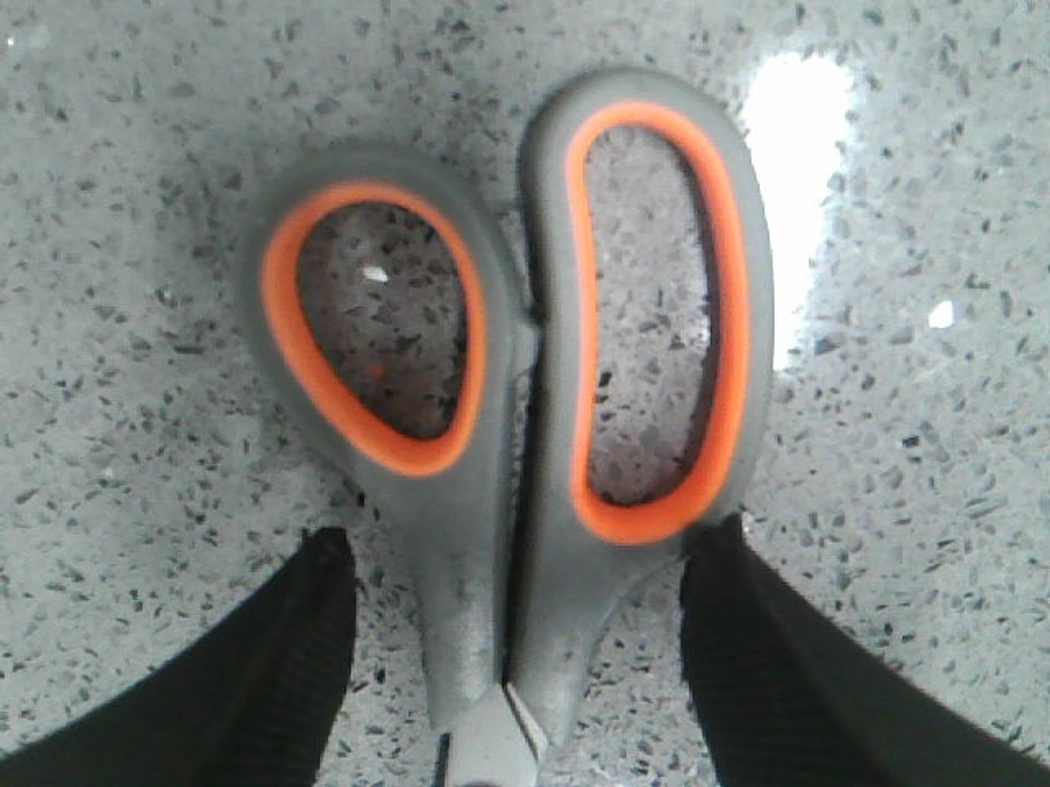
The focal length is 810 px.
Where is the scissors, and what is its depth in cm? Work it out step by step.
Position in the image: (522, 581)
Edge pixels: (370, 495), (770, 319)
Apparent size = √((770 - 370)² + (495 - 319)²) = 437 px
Physical size ≈ 6.7 cm
Distance = focal length · physical size / apparent size = 810 · 6.7 / 437 = 12.4 cm
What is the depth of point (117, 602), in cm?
14.1
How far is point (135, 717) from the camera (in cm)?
6.9
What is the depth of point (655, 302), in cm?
12.5
